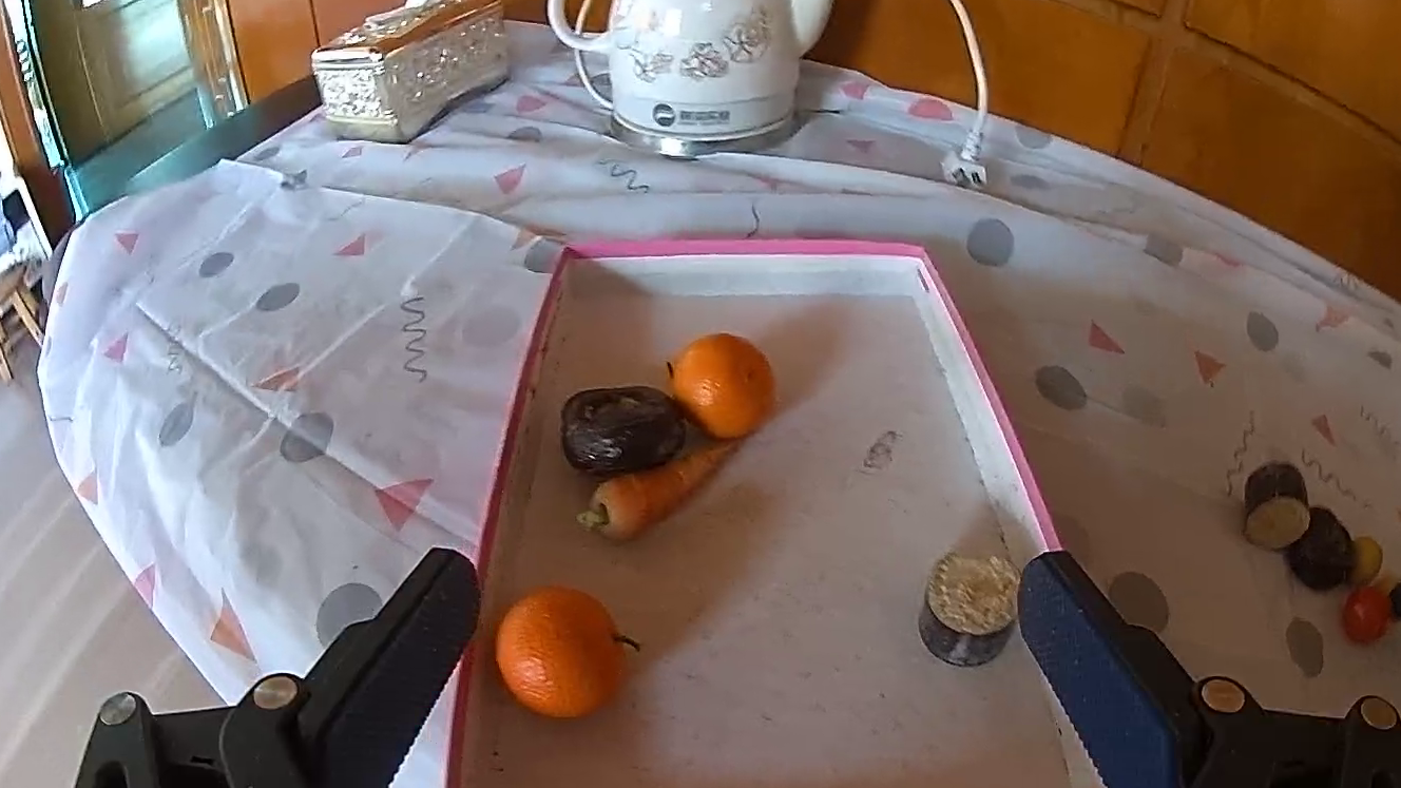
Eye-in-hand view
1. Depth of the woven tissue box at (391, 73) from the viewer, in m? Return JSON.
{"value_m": 0.453}
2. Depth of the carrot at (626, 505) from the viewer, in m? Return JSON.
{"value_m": 0.213}
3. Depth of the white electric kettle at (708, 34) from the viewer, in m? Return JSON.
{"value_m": 0.405}
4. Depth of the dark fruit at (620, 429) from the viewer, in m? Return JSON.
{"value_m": 0.225}
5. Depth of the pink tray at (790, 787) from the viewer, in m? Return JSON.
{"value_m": 0.162}
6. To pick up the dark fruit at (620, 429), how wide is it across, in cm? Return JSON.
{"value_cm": 4.6}
